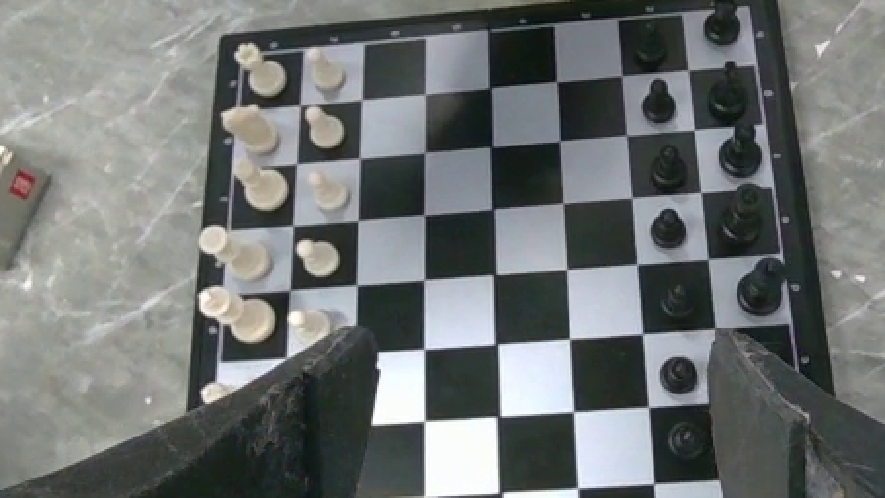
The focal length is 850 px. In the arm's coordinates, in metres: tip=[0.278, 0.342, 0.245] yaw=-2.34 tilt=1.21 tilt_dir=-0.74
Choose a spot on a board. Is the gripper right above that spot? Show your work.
Board: at (536, 473)
Going straight down, the gripper lands at: (604, 465)
Error right in the image ≈ -0.028 m
Error up in the image ≈ -0.002 m
Image right, in the arm's axes = (cos(yaw), sin(yaw)) = (cos(-2.34), sin(-2.34)) = (-0.696, -0.718)
Image up, in the arm's axes = (-sin(yaw), cos(yaw)) = (0.718, -0.696)
Move = error right × image right + error up × image up = -0.028 × (-0.696, -0.718) + (-0.002) × (0.718, -0.696) = (0.018, 0.021) m
Target = tip + move = (0.278, 0.342) + (0.018, 0.021) = (0.296, 0.363) m
Distance to move = √(0.018² + 0.021²) = 0.028 m
Lined up (within 0.02 m)? 0.028 ≥ 0.02, so no
